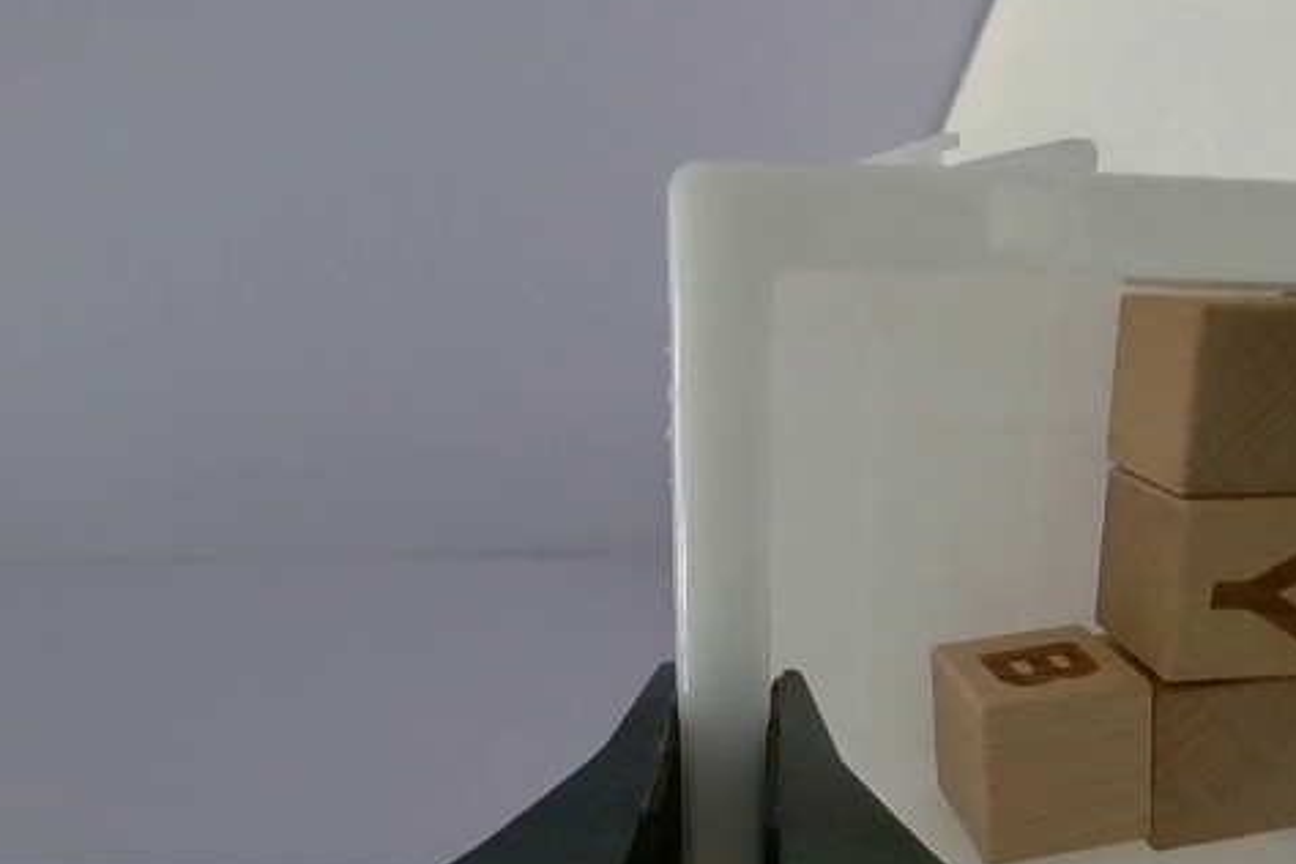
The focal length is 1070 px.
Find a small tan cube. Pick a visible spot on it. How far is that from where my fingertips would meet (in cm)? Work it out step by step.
Where the fingertips would meet: pixel (738, 678), depth ~ 14.9 cm
Small tan cube: pixel (1043, 709), depth ~ 18.4 cm
Ahead = object depth - fingertip depth = 18.4 - 14.9 = 3.5 cm
Right of the fingertips ~ 5.1 cm
Down from the fingertips ~ 1.0 cm
Straight-line distance = sqrt(ahead**2 + right**2 + down**2) = sqrt(3.5**2 + 5.1**2 + 1.0**2) = 6.3 cm
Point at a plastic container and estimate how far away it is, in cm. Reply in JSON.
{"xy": [898, 326], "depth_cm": 19.5}
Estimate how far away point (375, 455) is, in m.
0.671
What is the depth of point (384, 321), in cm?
58.5
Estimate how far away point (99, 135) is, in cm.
47.1
